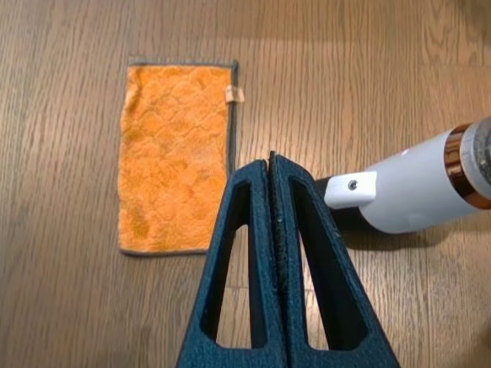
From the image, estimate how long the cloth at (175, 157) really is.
About 246 millimeters
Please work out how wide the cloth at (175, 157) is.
About 144 millimeters
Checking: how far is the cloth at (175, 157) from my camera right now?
About 672 millimeters
